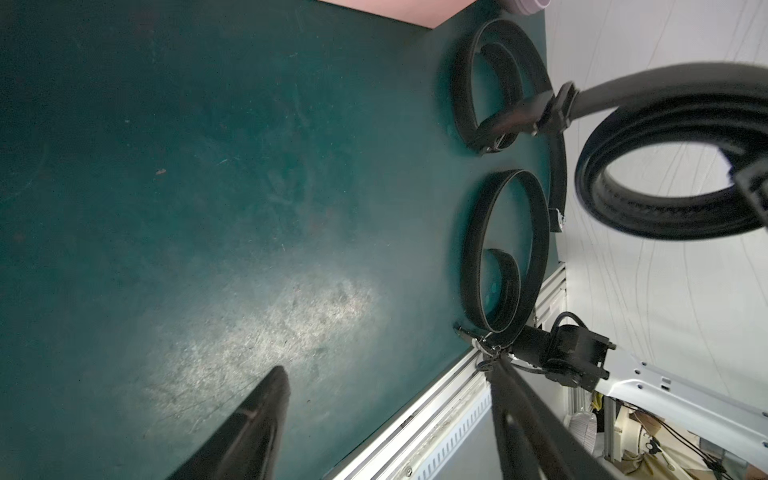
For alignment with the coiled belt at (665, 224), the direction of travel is right.
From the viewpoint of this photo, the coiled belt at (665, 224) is twenty centimetres away.
